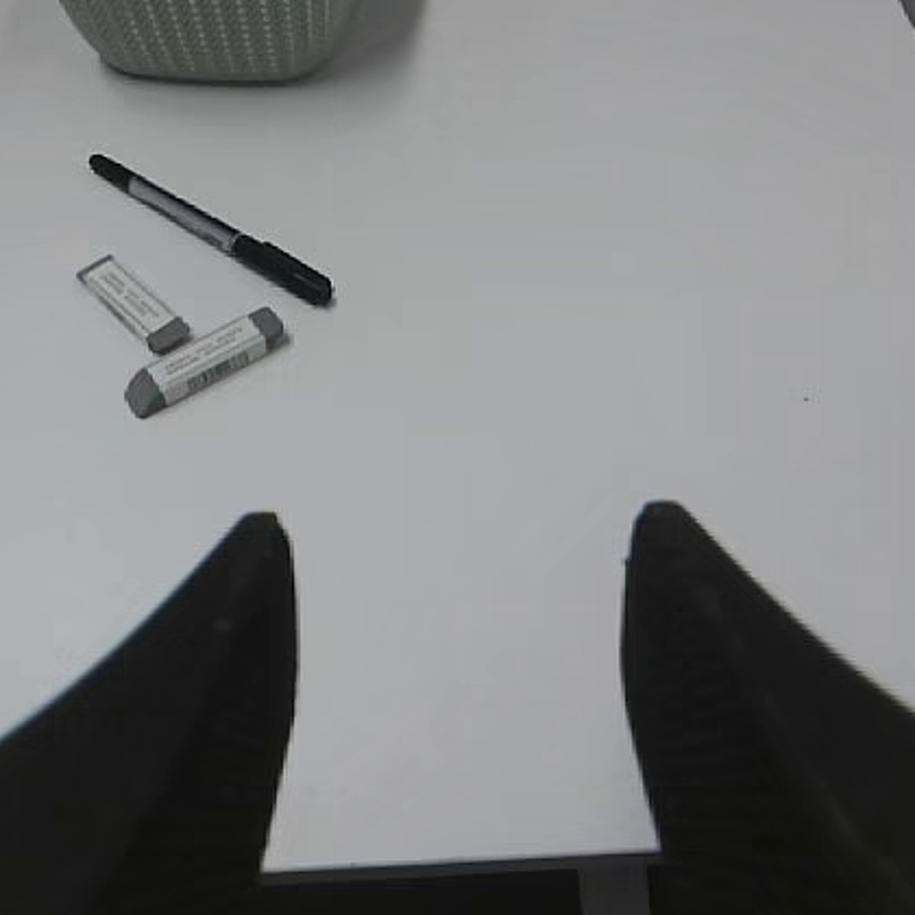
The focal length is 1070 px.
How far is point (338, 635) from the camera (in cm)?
35.5
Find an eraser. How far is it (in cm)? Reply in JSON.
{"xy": [247, 338], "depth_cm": 41.8}
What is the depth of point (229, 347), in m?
0.42
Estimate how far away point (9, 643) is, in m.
0.35
